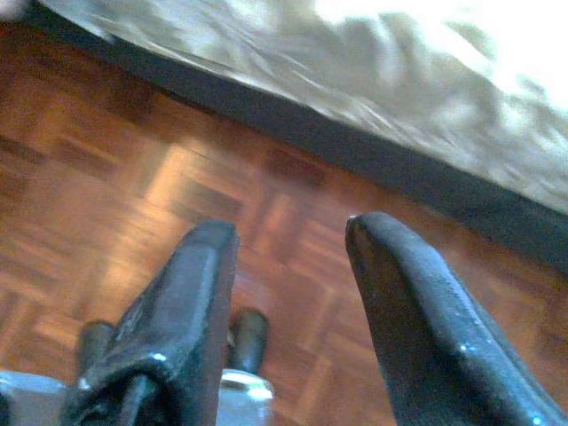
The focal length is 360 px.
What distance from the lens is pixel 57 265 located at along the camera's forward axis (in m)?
0.695

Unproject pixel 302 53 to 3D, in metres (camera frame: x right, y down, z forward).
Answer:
(0.022, -0.170, 0.380)

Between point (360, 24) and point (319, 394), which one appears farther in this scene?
point (319, 394)

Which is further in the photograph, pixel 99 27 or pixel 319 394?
pixel 319 394

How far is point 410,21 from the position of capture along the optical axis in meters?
0.314

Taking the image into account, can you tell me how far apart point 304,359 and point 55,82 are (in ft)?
2.701

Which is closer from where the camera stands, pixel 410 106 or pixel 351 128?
pixel 410 106

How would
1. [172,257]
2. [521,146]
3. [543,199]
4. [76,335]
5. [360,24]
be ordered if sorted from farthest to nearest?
[76,335] → [543,199] → [521,146] → [360,24] → [172,257]

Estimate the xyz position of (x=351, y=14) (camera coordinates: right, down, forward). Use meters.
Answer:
(0.063, -0.177, 0.316)

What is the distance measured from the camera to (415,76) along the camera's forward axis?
35.3 cm

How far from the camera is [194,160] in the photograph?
71.4 cm

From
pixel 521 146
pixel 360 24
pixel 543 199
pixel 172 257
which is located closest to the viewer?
pixel 172 257

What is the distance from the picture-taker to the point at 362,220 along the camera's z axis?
0.095 metres

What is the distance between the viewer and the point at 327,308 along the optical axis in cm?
70.4

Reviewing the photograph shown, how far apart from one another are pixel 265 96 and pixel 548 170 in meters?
0.363

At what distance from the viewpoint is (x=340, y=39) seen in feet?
1.116

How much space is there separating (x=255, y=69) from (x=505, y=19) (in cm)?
27.0

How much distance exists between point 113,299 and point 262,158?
40.1 centimetres

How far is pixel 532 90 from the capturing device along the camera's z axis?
1.093ft

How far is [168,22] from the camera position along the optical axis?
425mm

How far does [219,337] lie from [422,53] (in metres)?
0.345

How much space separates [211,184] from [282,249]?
0.193 metres

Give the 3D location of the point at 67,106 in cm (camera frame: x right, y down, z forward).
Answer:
(-47.6, -23.7, 79.2)
